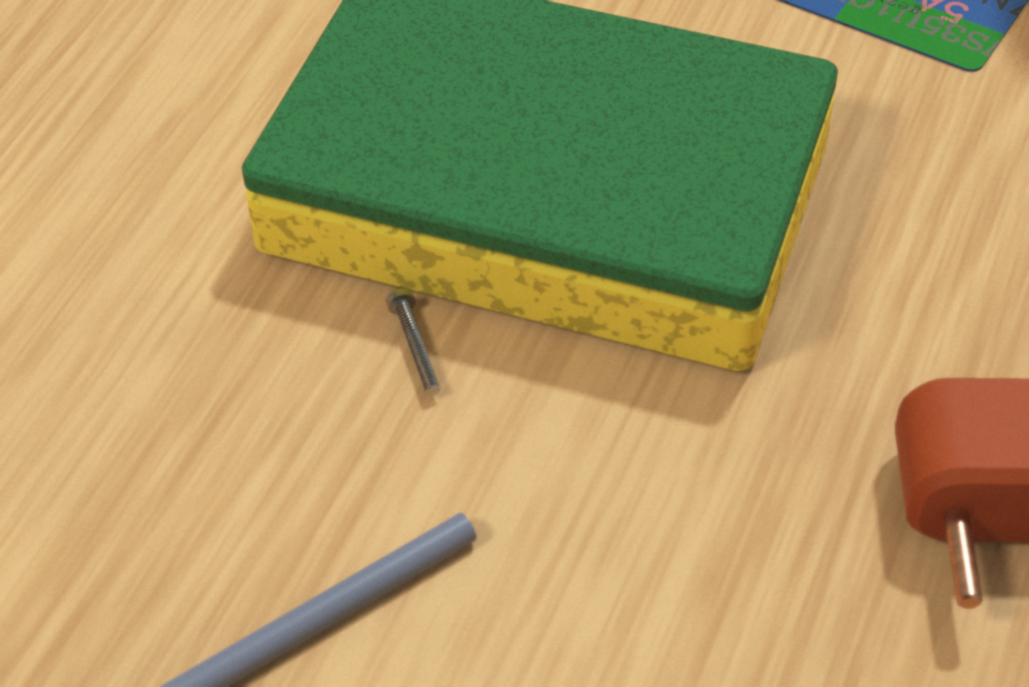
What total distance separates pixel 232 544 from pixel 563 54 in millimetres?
123

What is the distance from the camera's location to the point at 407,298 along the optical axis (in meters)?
0.37

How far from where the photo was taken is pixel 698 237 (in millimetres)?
353

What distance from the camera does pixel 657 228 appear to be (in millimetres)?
354

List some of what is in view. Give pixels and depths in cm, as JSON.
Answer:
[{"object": "bolt", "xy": [403, 308], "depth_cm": 36.9}]

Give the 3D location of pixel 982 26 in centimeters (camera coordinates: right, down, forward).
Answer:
(10.6, -7.2, 42.6)

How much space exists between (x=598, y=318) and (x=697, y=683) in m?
0.08

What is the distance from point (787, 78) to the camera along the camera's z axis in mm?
381

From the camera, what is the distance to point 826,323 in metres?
0.37

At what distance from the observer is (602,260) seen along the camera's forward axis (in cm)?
35.0

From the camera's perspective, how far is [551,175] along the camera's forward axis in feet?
1.19

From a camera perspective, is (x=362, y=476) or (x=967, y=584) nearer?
(x=967, y=584)

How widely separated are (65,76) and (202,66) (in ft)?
0.10

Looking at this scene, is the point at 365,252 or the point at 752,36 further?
the point at 752,36

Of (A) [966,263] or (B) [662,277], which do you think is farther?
(A) [966,263]

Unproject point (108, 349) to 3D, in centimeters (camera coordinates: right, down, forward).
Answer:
(-8.0, 0.1, 36.9)

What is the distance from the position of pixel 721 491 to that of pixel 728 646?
0.03 meters

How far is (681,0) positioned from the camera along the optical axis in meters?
0.43
